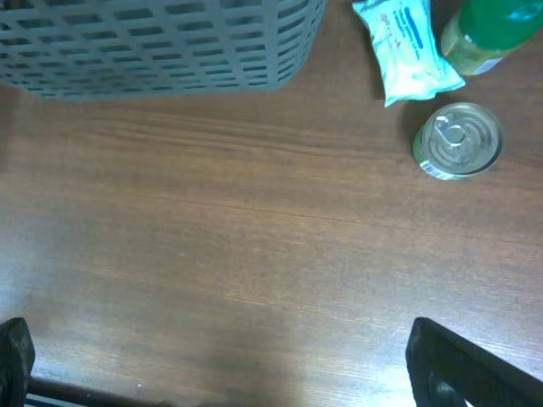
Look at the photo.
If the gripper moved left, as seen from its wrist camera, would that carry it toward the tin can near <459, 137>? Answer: no
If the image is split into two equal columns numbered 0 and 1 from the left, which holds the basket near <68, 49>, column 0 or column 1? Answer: column 0
